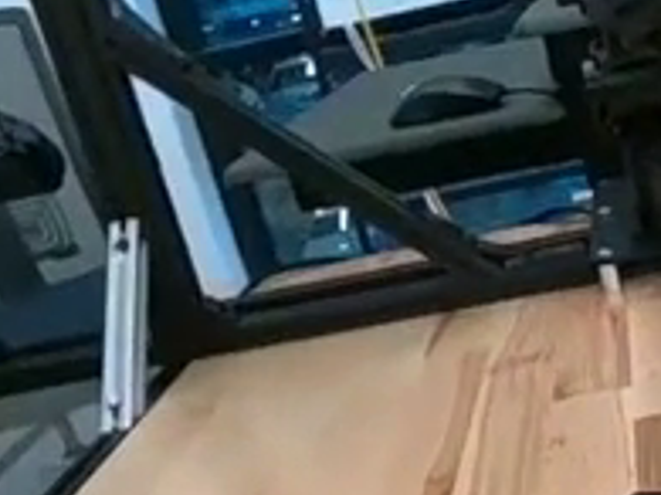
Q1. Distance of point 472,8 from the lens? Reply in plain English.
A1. Approximately 3270 millimeters.

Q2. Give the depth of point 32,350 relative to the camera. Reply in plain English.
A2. The camera is 884 millimeters from point 32,350.

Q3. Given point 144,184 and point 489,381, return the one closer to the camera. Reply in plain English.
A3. The closer one is point 489,381.

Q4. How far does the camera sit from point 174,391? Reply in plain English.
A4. 763 millimeters or so.

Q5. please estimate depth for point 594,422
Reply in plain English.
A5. About 536 millimeters from the camera.

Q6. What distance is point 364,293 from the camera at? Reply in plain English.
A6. 817 millimeters, roughly.

